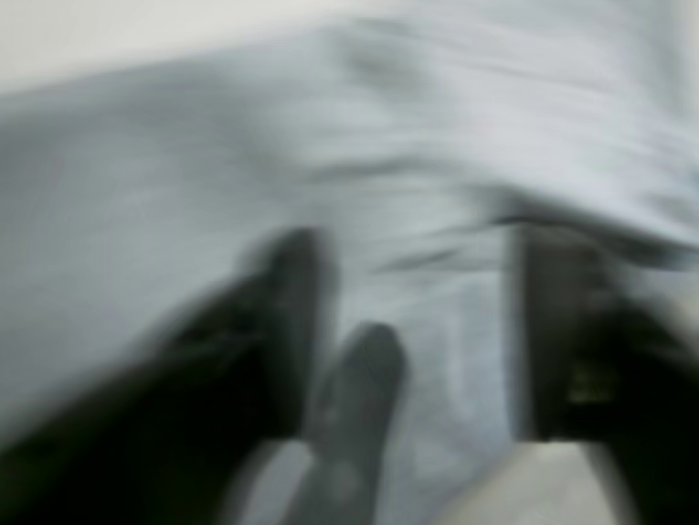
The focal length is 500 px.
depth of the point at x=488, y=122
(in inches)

Looks like 7.8 inches.

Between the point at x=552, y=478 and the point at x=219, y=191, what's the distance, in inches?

Close to 6.7 inches.

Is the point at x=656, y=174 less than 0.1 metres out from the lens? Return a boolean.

false

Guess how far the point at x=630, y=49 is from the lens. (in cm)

23.2 centimetres, roughly.

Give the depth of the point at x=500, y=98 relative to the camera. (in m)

About 0.202 metres from the camera.

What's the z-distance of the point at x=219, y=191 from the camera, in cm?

The depth is 15.7 centimetres.

